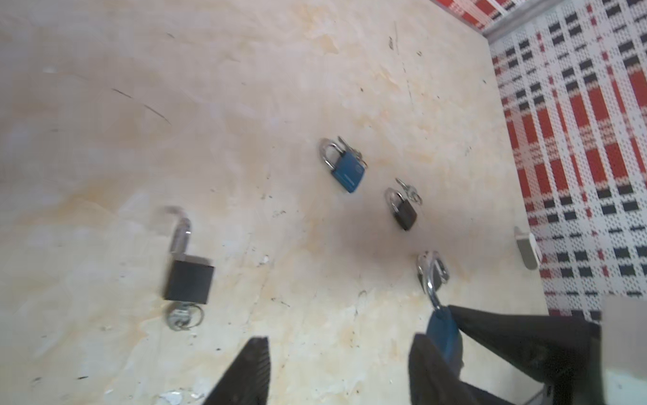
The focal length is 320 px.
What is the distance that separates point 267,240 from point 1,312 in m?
0.18

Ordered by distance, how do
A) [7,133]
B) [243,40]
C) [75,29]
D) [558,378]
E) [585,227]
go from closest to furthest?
[558,378], [7,133], [75,29], [243,40], [585,227]

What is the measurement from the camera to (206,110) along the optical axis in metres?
0.31

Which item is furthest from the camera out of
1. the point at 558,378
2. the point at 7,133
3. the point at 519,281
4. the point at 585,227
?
the point at 585,227

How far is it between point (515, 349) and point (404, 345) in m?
0.22

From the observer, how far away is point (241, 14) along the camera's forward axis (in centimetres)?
35.2

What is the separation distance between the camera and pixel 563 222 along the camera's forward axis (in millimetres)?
682

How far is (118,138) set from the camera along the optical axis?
26.6cm

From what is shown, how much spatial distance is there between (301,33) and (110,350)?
36.0 centimetres

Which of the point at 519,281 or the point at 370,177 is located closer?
the point at 370,177

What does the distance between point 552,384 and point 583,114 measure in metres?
0.68

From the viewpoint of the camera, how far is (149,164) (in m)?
0.28

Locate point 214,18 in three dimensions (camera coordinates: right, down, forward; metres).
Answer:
(-0.115, -0.184, 0.333)

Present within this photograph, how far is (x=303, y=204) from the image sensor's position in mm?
356

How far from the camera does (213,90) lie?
319mm

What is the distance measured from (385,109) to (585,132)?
0.49m

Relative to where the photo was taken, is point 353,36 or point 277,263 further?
point 353,36

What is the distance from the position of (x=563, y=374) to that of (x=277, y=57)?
0.37 meters

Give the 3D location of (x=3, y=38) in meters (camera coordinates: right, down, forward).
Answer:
(-0.230, -0.112, 0.235)

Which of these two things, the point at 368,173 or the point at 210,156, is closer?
the point at 210,156

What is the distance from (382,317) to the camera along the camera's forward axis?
39.4cm

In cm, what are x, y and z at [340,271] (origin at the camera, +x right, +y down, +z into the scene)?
(2.0, 7.1, 37.0)

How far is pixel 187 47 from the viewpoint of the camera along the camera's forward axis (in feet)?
1.02
